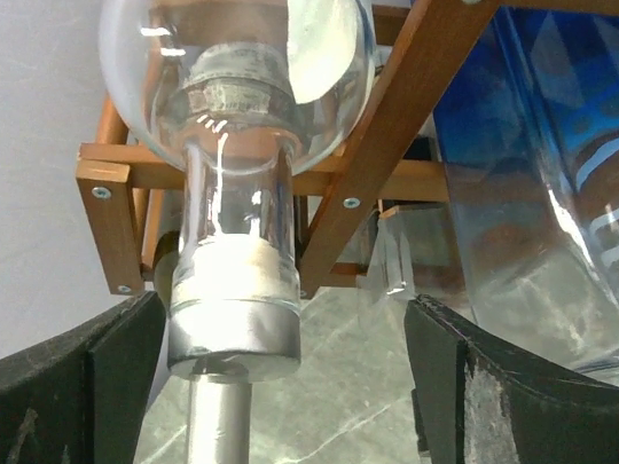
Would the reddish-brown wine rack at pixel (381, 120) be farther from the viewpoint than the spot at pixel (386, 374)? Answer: no
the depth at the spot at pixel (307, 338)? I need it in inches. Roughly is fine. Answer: about 16 in
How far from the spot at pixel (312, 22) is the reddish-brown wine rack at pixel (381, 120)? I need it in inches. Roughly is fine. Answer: about 2 in
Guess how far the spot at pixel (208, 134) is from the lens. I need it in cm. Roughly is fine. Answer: about 15 cm
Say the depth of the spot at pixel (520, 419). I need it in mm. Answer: about 72 mm
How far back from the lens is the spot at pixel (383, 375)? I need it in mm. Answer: about 345 mm
